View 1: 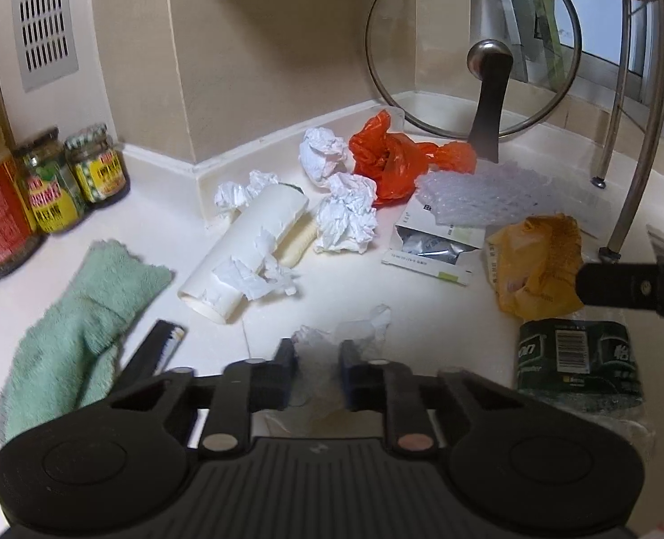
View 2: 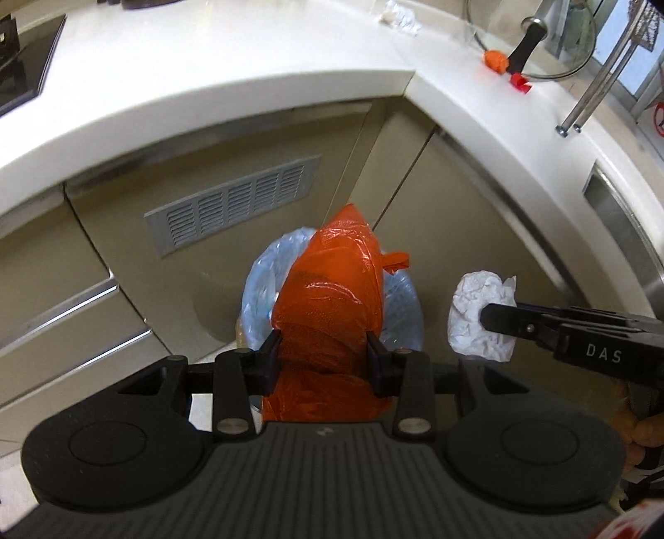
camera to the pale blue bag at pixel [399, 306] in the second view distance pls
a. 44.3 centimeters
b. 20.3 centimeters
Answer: a
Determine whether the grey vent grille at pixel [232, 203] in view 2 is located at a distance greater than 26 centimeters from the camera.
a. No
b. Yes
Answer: b
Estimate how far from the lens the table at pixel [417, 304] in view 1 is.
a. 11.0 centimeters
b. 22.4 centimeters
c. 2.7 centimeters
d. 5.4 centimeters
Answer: b
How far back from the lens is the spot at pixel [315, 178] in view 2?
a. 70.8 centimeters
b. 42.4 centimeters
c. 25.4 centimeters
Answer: b
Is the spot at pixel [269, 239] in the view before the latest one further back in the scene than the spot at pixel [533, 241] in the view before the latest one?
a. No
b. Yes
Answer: b
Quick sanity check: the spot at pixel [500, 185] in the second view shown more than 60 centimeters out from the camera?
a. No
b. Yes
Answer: a
